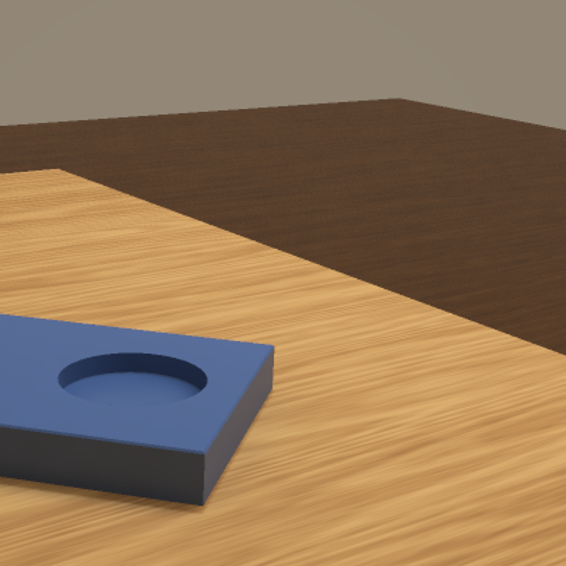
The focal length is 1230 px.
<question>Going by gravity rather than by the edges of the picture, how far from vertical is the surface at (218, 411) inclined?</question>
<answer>89°</answer>
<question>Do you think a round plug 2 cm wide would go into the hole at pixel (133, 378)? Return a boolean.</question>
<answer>true</answer>
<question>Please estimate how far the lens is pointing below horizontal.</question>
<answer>16°</answer>
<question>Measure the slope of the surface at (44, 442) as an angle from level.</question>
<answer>90°</answer>
